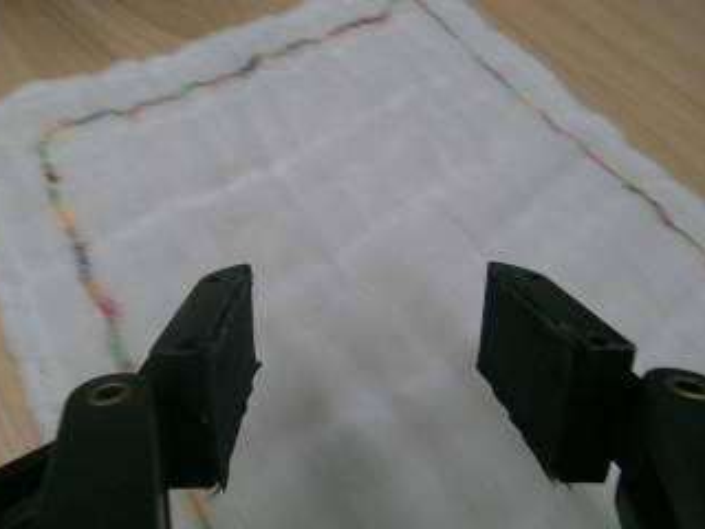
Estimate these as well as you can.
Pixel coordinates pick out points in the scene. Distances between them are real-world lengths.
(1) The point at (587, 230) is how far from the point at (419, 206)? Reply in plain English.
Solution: I get 7 cm.
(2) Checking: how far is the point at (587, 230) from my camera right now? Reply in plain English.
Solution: Close to 21 cm.
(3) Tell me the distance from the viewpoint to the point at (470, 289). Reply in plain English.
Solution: 18 cm from the camera.
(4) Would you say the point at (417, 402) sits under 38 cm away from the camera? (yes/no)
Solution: yes
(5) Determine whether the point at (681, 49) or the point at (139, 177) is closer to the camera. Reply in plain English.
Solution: The point at (139, 177) is nearer.
